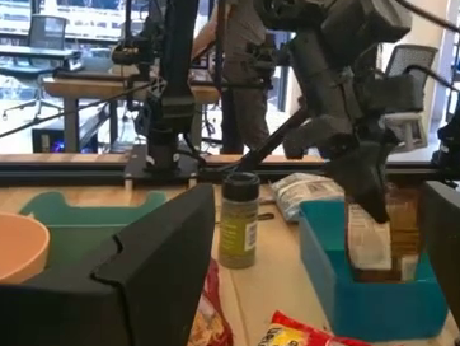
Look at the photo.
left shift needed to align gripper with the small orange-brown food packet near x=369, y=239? No
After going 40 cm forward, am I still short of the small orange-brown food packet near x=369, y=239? No
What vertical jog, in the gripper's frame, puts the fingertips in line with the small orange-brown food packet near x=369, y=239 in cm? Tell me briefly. Offset is 18.4 cm down.
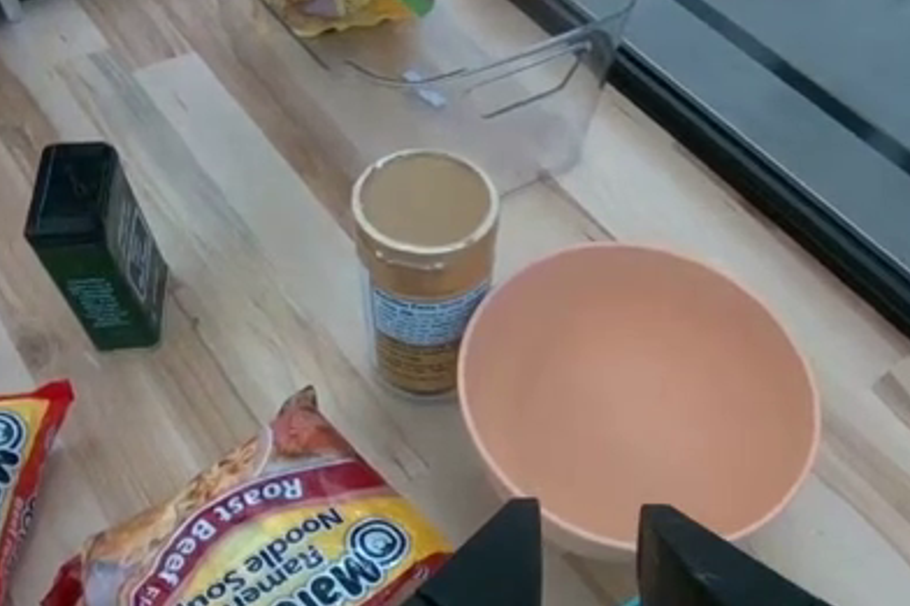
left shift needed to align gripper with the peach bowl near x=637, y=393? No
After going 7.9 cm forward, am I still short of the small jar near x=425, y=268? Yes
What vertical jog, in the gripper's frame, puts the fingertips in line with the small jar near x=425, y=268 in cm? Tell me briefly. Offset is 0.3 cm up.
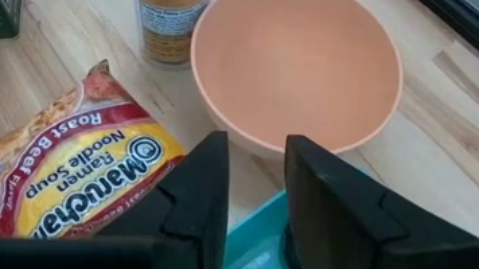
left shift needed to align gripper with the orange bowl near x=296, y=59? No
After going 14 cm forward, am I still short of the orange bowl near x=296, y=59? Yes
